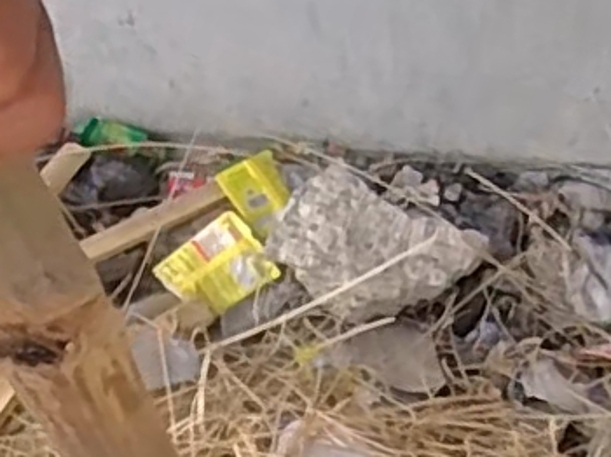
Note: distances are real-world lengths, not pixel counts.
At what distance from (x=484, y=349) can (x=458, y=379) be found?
0.057 m

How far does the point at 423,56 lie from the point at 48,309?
974 mm

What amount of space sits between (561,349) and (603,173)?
0.875 ft

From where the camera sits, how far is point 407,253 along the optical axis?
44.16 inches

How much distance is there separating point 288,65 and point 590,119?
0.387 meters

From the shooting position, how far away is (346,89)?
1215 millimetres

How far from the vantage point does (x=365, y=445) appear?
3.023 ft

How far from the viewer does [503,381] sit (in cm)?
111.7

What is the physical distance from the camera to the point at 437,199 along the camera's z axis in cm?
125.0

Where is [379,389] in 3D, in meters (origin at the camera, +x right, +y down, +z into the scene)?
(0.079, 0.172, 1.068)

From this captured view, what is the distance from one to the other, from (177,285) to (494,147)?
447mm

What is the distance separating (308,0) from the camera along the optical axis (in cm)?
113.2

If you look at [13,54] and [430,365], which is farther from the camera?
[430,365]

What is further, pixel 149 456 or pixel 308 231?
pixel 308 231

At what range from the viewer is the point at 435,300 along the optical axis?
1161mm

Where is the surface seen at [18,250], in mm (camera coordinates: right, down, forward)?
(-70, 5, 242)

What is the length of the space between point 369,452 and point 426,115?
48.8 cm

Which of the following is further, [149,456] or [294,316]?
[294,316]

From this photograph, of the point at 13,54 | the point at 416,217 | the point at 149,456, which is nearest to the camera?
the point at 13,54

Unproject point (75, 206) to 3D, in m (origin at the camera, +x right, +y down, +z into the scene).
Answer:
(-0.277, -0.027, 1.194)

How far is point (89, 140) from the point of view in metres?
1.256

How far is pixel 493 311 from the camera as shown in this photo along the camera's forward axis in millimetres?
1159

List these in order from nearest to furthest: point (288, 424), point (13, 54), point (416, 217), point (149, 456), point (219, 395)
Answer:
point (13, 54) → point (149, 456) → point (288, 424) → point (219, 395) → point (416, 217)
